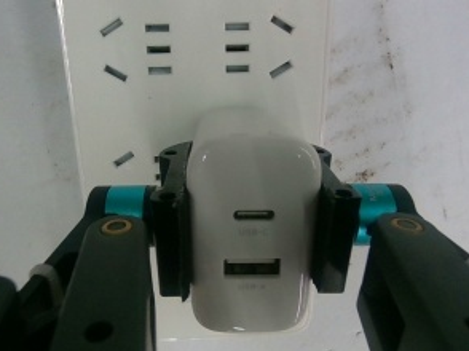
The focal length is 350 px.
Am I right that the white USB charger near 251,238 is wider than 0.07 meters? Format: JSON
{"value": false}
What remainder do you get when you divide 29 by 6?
Dividing 29 by 6 leaves a remainder of 5.
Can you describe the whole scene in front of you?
I see a white charger with a USB-C port and a USB-A port between two black gripper fingers with teal parts. Behind it is a white power strip with several slotted outlets, lying on a pale, scuffed surface.
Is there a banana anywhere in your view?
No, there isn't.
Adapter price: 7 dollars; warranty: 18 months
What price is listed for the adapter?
7 dollars
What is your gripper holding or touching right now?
My gripper is holding a white USB charger between its fingers.
